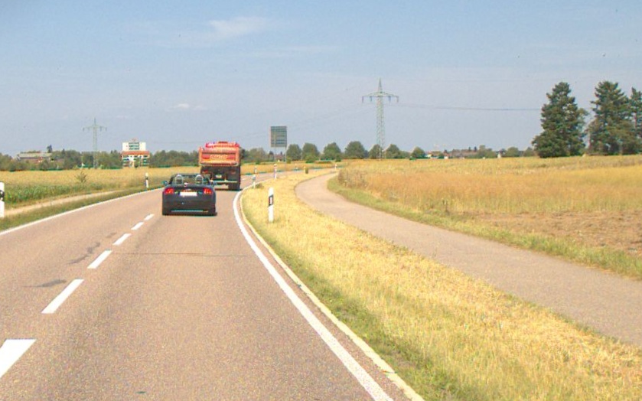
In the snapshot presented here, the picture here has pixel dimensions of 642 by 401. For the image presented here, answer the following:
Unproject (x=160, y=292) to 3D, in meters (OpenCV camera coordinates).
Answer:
(-1.97, 1.07, 15.05)

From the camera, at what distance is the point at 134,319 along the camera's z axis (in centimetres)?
1235

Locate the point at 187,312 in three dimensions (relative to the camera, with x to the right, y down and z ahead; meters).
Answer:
(-1.41, 1.14, 13.11)

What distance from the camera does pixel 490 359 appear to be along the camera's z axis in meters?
9.78

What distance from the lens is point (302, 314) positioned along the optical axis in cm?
1332

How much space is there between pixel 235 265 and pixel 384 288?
195 inches

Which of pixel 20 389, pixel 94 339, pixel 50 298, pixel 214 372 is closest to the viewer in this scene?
pixel 20 389

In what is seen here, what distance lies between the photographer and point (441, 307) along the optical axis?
14.3 metres

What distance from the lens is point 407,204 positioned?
51.4 metres

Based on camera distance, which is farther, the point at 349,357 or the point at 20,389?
the point at 349,357

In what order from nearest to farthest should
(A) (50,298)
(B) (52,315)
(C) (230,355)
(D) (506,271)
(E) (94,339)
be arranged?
(C) (230,355) → (E) (94,339) → (B) (52,315) → (A) (50,298) → (D) (506,271)

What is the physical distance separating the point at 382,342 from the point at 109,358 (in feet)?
8.64

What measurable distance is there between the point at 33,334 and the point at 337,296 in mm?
4934

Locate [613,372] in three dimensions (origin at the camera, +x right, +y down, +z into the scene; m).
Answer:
(2.38, 1.34, 10.51)

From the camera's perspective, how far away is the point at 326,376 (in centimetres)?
935

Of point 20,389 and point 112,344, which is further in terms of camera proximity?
point 112,344

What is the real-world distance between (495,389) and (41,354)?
146 inches

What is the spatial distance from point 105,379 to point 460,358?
2833 mm

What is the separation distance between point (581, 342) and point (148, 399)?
5675 millimetres

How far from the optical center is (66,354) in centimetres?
1012

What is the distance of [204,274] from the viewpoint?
17653 mm

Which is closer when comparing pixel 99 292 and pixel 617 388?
pixel 617 388

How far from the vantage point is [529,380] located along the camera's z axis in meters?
9.00
